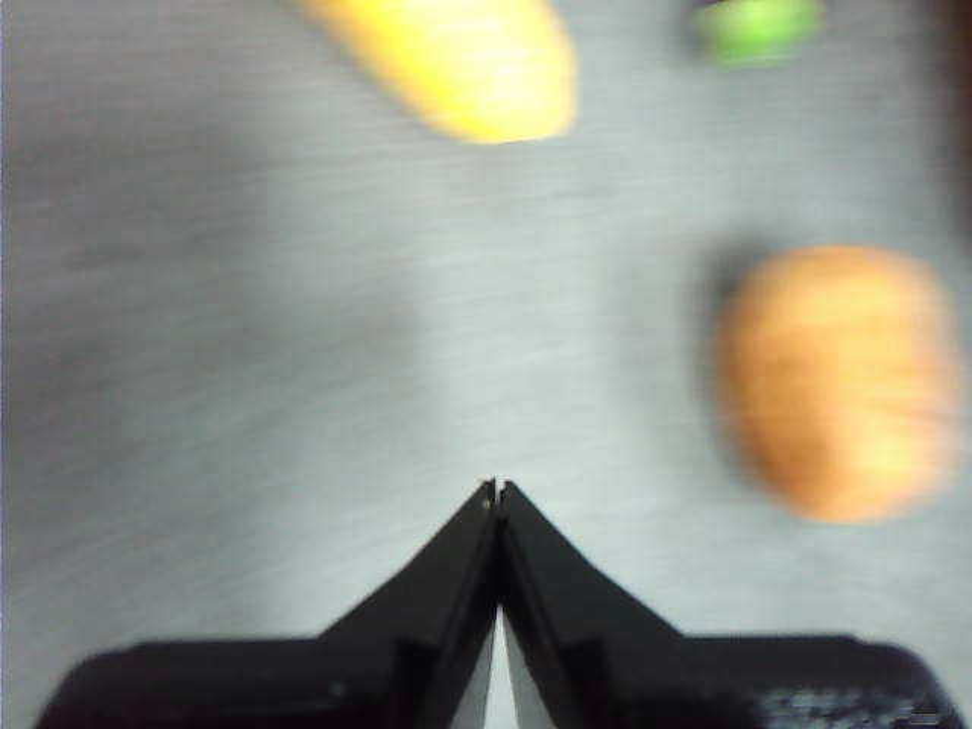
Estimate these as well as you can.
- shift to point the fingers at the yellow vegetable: left 1.1 centimeters, up 8.4 centimeters
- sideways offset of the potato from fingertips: right 10.6 centimeters
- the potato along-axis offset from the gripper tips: 8.1 centimeters
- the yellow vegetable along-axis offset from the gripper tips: 9.5 centimeters
